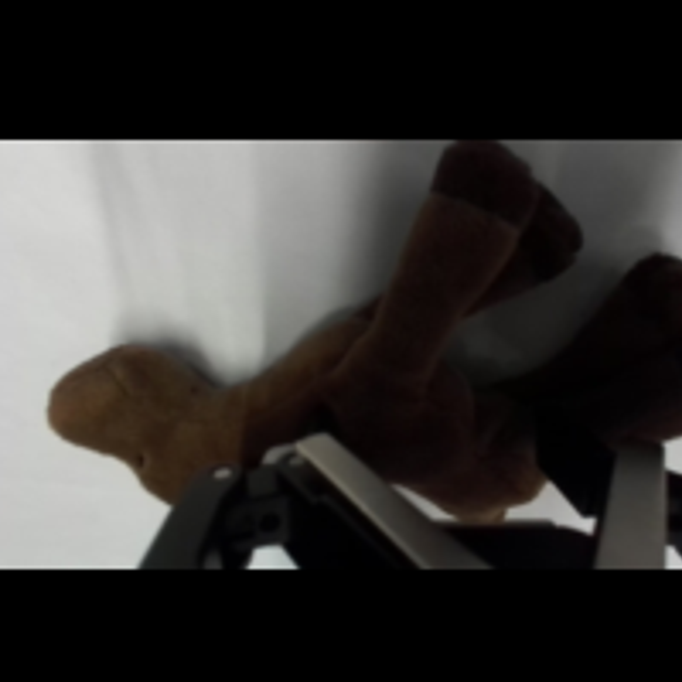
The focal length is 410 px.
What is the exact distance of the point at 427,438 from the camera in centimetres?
13.0

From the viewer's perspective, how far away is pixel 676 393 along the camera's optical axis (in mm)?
122

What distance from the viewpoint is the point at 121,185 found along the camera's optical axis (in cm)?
16.1

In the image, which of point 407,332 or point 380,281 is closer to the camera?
point 407,332

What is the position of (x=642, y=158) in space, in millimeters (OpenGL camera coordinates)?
(104, 63, -142)

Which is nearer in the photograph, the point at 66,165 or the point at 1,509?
the point at 66,165

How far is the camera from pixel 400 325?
12.0 centimetres

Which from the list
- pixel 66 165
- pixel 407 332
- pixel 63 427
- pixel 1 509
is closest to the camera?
pixel 407 332

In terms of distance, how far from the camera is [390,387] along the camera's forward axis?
0.409 ft

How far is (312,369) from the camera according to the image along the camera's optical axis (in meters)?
0.141

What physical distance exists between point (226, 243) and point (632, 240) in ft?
0.500

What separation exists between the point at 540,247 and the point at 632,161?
48 millimetres

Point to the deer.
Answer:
(431, 366)

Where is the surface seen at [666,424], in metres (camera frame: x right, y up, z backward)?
(0.102, -0.026, -0.125)

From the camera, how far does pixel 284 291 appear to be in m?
0.168

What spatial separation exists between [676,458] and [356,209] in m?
0.177

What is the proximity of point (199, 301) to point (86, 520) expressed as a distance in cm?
14.1

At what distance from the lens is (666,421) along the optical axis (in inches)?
4.92
